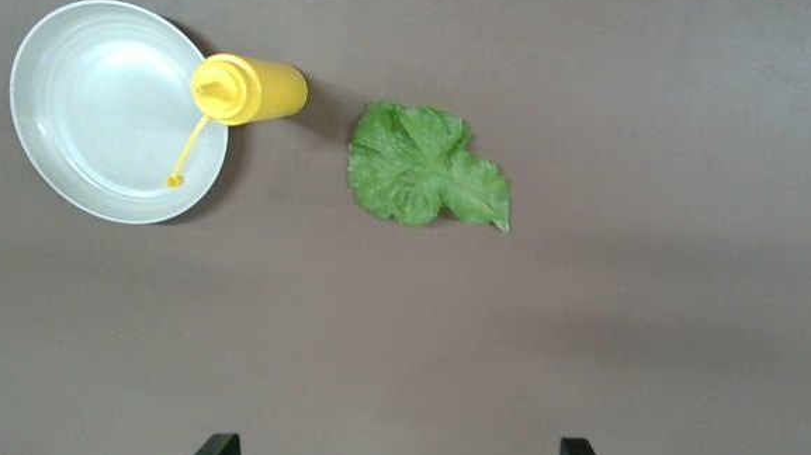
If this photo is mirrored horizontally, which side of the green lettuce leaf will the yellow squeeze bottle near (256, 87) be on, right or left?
Right
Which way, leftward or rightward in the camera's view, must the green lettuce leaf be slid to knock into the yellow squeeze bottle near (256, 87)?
Leftward
